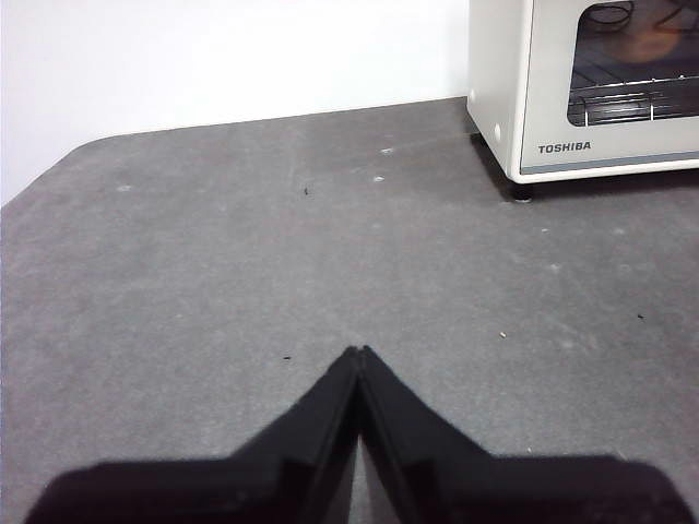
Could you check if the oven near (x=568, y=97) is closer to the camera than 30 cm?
no
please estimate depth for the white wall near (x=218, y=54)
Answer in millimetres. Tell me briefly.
Looking through the camera, the white wall near (x=218, y=54) is about 694 mm away.
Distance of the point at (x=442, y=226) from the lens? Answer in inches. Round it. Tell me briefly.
The range from the camera to the point at (x=442, y=226) is 17 in.
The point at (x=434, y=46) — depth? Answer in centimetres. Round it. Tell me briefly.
In camera coordinates, the point at (x=434, y=46) has a depth of 70 cm.
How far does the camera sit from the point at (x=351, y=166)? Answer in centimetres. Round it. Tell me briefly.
The point at (x=351, y=166) lies at roughly 56 cm from the camera.
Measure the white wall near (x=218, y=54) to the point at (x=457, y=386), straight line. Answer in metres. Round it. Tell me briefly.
The estimated distance from the point at (x=457, y=386) to the white wall near (x=218, y=54) is 0.61 m.
